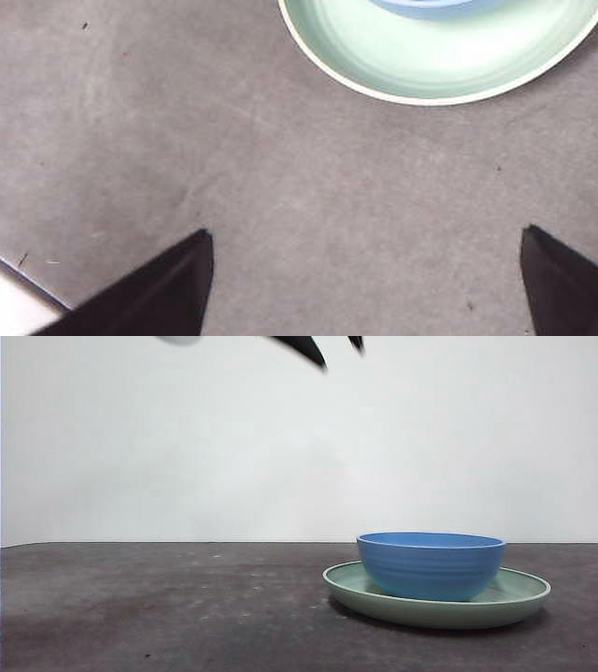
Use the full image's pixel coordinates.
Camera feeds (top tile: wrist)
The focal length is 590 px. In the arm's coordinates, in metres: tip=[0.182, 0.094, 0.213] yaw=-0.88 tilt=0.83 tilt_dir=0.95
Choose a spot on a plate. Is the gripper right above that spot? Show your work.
Plate: at (462, 53)
Where the gripper would land: (472, 322)
Error right in the picture ≈ 0.005 m
Error up in the picture ≈ 0.145 m
Picture right, in the arm's axes = (cos(yaw), sin(yaw)) = (cos(-0.88), sin(-0.88)) = (0.637, -0.771)
Picture up, in the arm's axes = (-sin(yaw), cos(yaw)) = (0.771, 0.637)
Move = error right × picture right + error up × picture up = 0.005 × (0.637, -0.771) + 0.145 × (0.771, 0.637) = (0.115, 0.089) m
New position = tip + move = (0.182, 0.094) + (0.115, 0.089) = (0.297, 0.183) m
Length of the move = √(0.115² + 0.089²) = 0.145 m
Lined up (within 0.02 m)? 0.145 ≥ 0.02, so no
